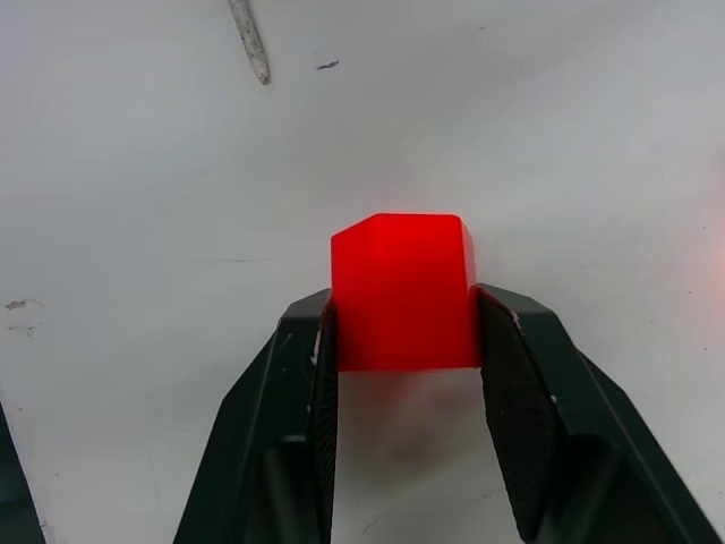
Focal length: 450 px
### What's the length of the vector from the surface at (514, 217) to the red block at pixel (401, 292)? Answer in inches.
about 1.9 inches

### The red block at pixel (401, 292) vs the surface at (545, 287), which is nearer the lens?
the red block at pixel (401, 292)

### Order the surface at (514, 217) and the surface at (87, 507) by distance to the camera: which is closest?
the surface at (87, 507)

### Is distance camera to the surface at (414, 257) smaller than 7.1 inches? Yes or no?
yes

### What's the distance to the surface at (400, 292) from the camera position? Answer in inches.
about 3.4 inches

